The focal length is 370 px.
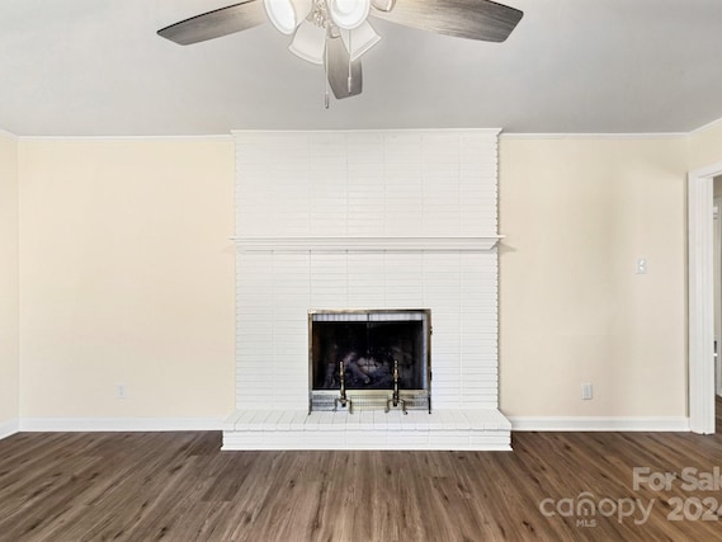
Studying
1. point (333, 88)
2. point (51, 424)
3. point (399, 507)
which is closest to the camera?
point (333, 88)

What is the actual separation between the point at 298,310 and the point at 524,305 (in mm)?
1788

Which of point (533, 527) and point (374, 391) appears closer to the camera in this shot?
point (533, 527)

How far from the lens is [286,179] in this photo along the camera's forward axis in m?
2.93

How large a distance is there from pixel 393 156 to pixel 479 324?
1461 millimetres

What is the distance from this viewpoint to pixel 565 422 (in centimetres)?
294

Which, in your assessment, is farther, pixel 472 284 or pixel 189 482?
pixel 472 284

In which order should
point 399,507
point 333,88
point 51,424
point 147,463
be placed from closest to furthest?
point 333,88
point 399,507
point 147,463
point 51,424

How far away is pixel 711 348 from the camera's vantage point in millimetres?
2858

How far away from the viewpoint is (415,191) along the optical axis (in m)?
2.92

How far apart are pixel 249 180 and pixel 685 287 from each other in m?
3.53

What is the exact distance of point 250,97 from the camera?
7.59 ft

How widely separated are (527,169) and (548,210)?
1.20 ft

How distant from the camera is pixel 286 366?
2930mm

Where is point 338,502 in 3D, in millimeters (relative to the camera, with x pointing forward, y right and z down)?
(2051, -127, 1267)

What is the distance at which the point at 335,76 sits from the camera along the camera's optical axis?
5.08 ft

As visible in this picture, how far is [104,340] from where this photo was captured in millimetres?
2977

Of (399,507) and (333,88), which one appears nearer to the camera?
(333,88)

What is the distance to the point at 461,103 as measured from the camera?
2.41m

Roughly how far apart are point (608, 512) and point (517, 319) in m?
1.34

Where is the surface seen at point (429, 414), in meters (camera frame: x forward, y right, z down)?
(2.82, 0.51, 1.08)

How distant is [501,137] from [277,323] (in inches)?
90.3

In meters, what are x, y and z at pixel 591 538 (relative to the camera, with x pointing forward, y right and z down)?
(1.78, 1.09, 1.27)
